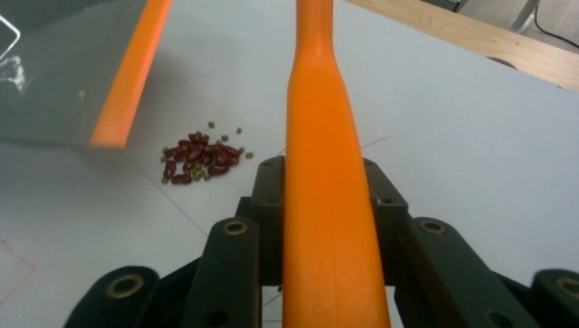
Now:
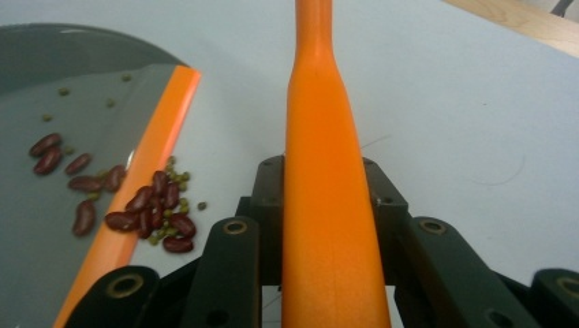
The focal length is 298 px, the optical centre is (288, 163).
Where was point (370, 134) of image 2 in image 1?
hidden
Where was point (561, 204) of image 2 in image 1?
[439, 156]
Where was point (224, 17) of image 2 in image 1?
[202, 36]
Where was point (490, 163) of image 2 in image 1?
[393, 131]
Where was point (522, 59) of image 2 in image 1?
[431, 55]
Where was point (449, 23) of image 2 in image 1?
[378, 30]
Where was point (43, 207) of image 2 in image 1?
[76, 176]
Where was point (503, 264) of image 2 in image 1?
hidden
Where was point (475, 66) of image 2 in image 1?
[394, 62]
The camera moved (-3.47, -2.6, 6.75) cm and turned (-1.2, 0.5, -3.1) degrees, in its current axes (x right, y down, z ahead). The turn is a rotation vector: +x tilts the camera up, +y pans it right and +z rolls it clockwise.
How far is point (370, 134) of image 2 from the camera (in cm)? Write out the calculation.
Match in image 1: hidden, so can't triangulate
Depth by eye ≈ 18.3 cm
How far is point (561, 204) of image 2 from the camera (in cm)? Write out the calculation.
Match in image 1: (439, 156)
Lens distortion: small
With the camera's turn undone = (439, 156) rotated by (1.2, -0.5, 3.1) degrees = (436, 158)
Shift in x = 436 − 561 = -125 px
Pixels from centre = 436 − 288 = 148 px
Depth = (focal length × move right − pixels from centre × move ahead) ÷ shift = (298 × (-3.47) − 148 × 6.75) ÷ (-125) = (-1034.06 − 999) ÷ (-125) = -2033.06 ÷ (-125) = 16.3 cm
